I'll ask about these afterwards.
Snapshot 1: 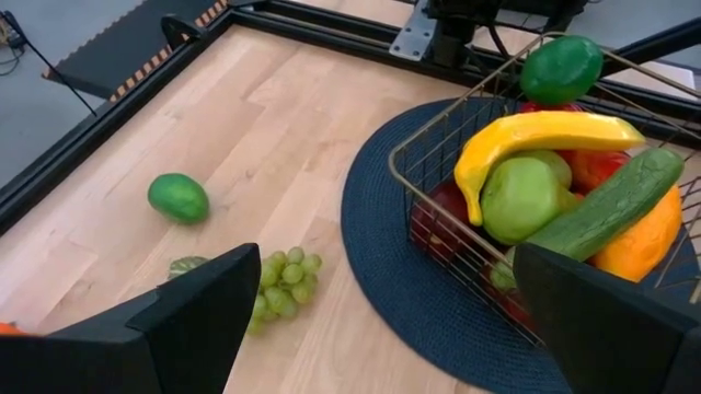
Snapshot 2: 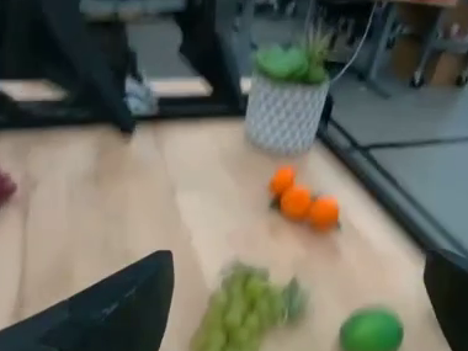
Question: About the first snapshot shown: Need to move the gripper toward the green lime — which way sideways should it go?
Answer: left

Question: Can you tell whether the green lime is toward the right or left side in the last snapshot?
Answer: right

